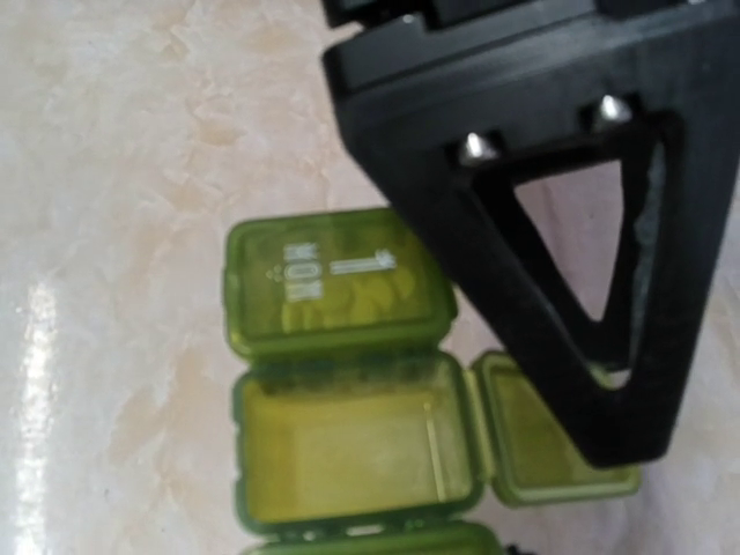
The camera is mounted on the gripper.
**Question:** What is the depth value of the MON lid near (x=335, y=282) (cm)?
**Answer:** 9.4 centimetres

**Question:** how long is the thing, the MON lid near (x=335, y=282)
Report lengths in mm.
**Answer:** 35 millimetres

